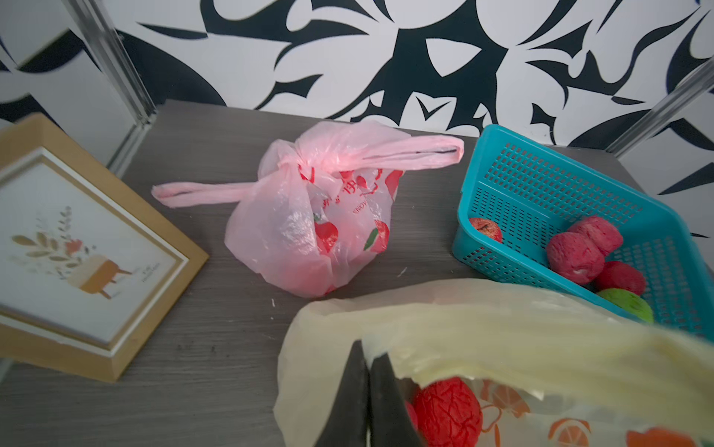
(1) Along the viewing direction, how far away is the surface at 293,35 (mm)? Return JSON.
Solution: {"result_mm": 435}
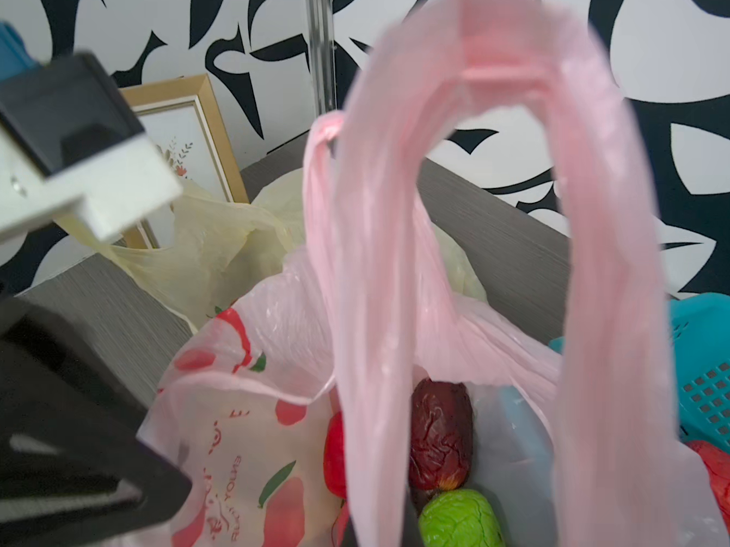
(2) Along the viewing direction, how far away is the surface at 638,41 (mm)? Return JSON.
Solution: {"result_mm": 372}
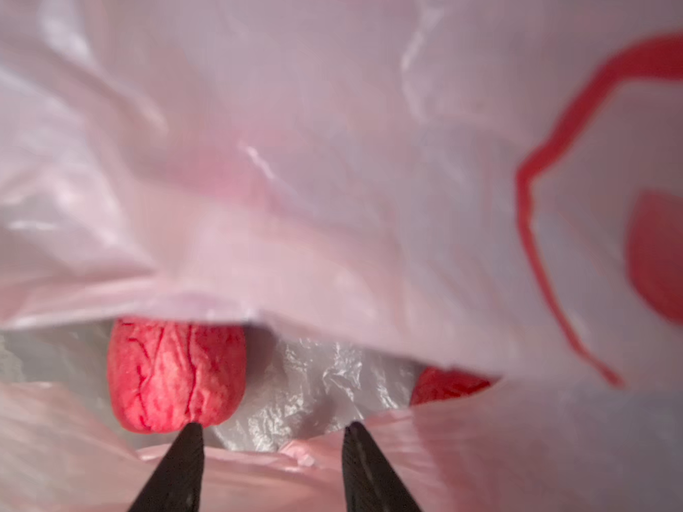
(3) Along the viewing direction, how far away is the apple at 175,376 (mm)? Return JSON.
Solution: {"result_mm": 128}
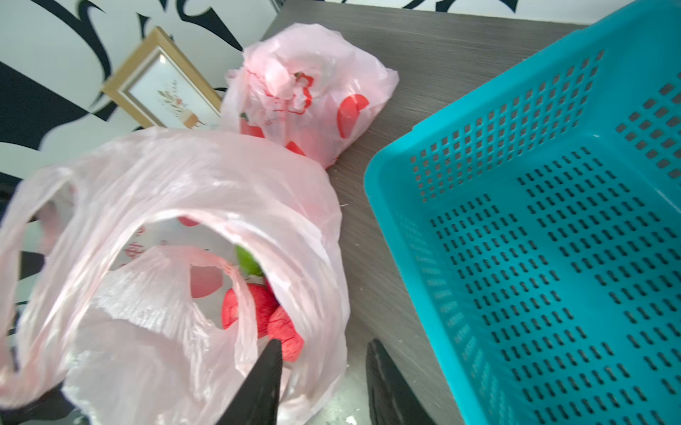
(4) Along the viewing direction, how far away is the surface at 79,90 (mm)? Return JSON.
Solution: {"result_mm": 445}
